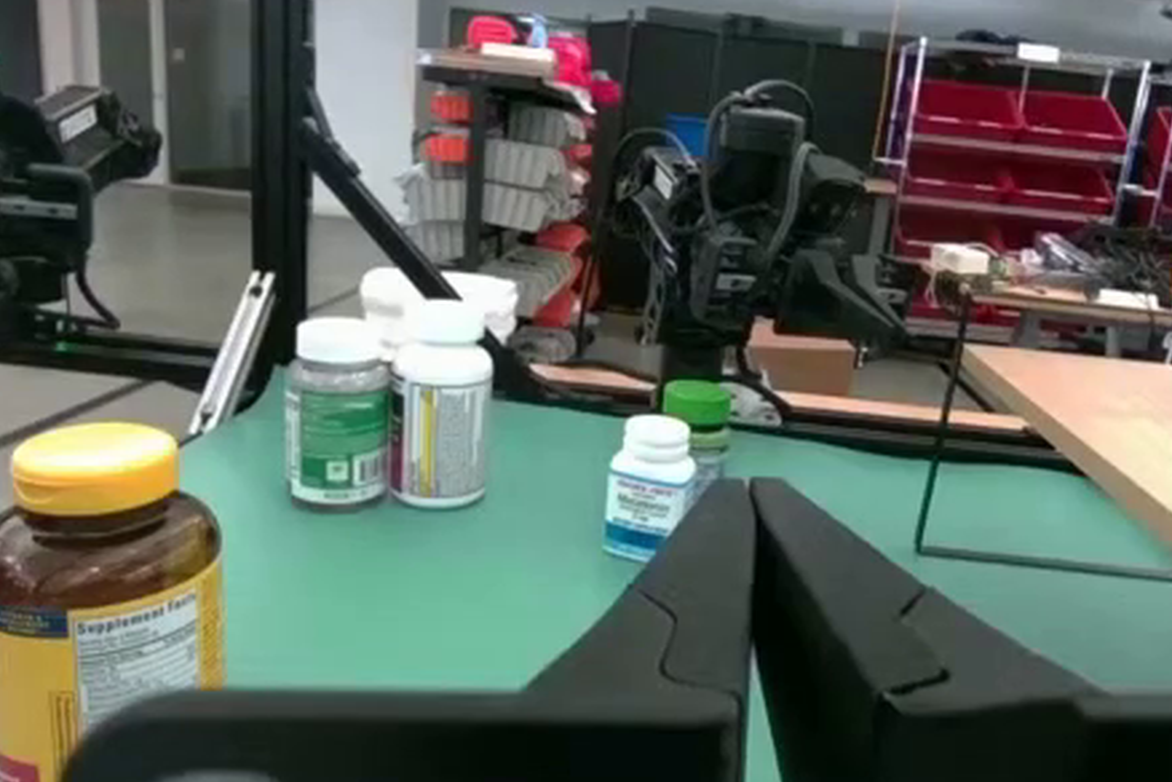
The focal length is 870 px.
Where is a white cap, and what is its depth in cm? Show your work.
Location: (338, 341)
Opposite edges: (298, 340), (378, 340)
Apparent size = 378 - 298 = 80 px
True size ~ 4.8 cm
Distance = focal length * true size / apparent size = 870 * 4.8 / 80 = 52.2 cm
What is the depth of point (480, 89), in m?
2.588
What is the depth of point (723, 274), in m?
0.574
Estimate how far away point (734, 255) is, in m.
0.570
